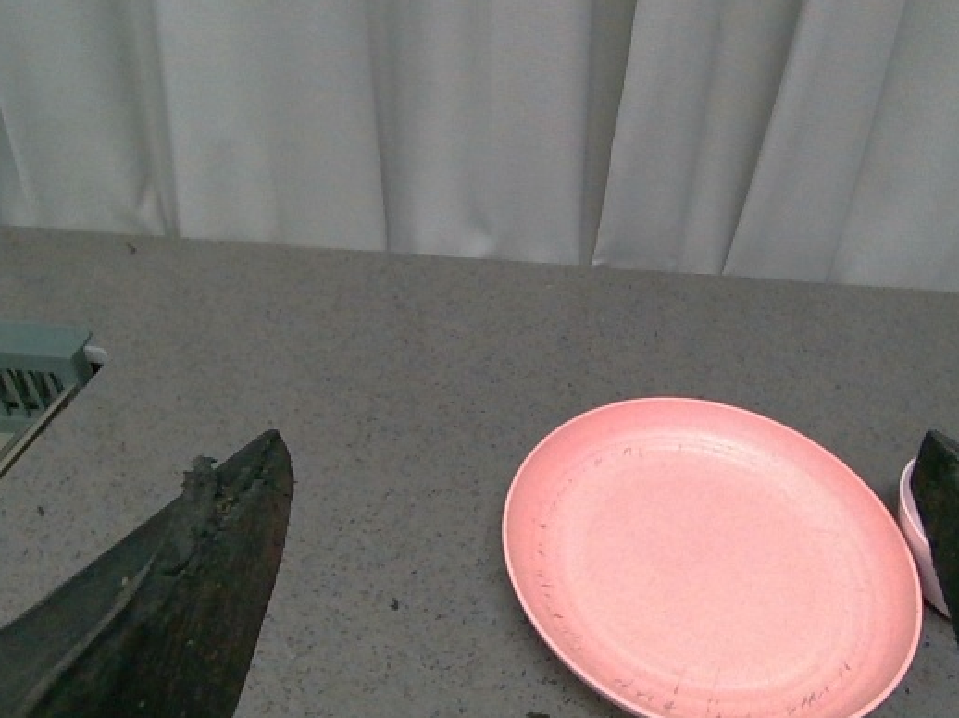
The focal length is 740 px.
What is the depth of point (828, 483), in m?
0.458
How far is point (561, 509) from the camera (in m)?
0.443
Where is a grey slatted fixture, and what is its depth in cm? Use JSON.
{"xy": [0, 383], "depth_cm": 58.0}
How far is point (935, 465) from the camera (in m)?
0.094
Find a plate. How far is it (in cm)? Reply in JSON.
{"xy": [713, 565], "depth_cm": 42.0}
